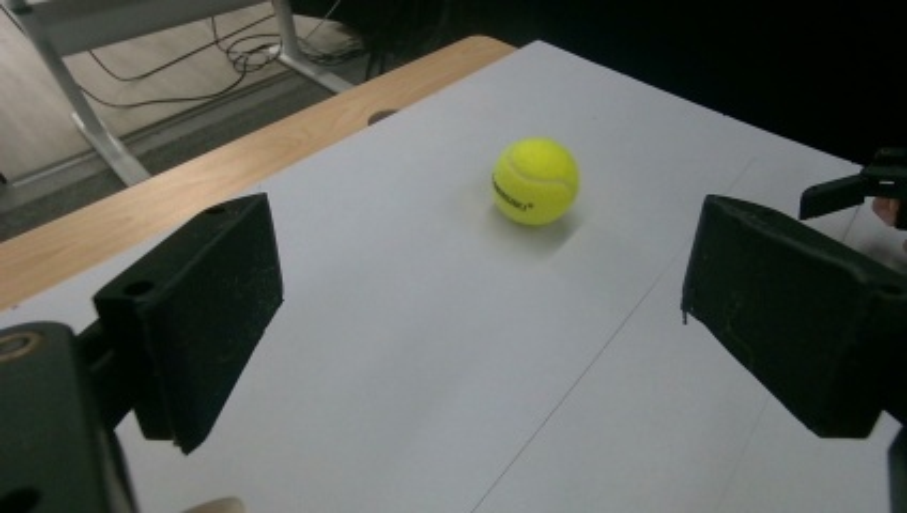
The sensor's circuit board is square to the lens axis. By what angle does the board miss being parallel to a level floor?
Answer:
43°
